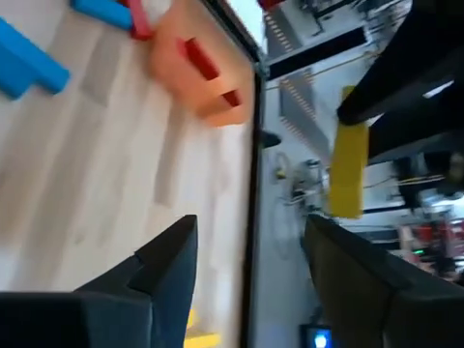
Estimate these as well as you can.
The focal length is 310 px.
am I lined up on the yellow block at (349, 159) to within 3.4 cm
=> no
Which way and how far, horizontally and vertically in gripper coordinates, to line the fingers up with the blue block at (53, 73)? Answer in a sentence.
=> To line the gripper up with the blue block at (53, 73) in its own frame, it should move 17.7 cm left and 4.2 cm up.
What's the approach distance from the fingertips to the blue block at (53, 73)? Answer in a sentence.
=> The blue block at (53, 73) lies ahead of the gripper tips, along the gripper axis, by 22.9 cm.
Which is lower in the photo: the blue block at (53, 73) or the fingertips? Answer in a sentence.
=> The fingertips are lower in the photo.
